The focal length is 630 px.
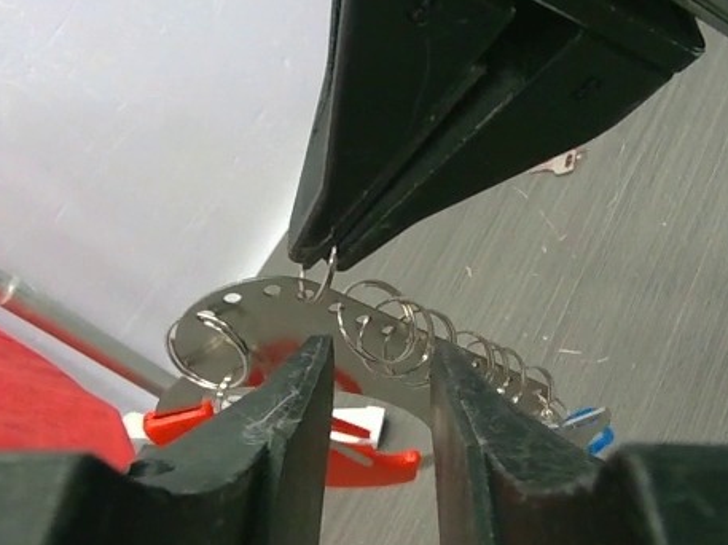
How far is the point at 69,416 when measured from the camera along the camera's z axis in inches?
18.78

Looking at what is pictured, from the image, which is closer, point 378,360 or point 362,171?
point 362,171

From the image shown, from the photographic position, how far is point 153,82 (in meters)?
0.691

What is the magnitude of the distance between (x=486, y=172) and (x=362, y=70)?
34mm

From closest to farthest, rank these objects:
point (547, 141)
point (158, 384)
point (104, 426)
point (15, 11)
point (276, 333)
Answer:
point (547, 141) < point (276, 333) < point (104, 426) < point (158, 384) < point (15, 11)

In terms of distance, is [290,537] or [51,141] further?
[51,141]

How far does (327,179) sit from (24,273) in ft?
2.041

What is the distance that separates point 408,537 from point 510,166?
38.7 centimetres

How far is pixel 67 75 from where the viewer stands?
2.096 ft

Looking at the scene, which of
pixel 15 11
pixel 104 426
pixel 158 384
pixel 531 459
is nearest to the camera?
pixel 531 459

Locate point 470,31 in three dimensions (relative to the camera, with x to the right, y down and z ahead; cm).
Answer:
(1.5, -3.4, 8.7)

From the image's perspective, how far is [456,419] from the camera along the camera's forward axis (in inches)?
3.75

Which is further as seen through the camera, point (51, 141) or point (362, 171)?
point (51, 141)

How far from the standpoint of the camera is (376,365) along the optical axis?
161 mm

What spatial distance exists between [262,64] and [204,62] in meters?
0.074

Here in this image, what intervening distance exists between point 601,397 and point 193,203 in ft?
1.682

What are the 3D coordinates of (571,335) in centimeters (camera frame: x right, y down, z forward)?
(15.4, 4.7, 45.5)

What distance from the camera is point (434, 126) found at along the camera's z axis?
0.344 feet

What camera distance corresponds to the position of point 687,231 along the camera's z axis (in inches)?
17.56

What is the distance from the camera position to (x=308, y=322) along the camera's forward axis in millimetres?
152

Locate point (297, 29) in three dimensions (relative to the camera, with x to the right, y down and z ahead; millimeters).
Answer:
(-83, -304, 788)

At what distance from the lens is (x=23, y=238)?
636mm
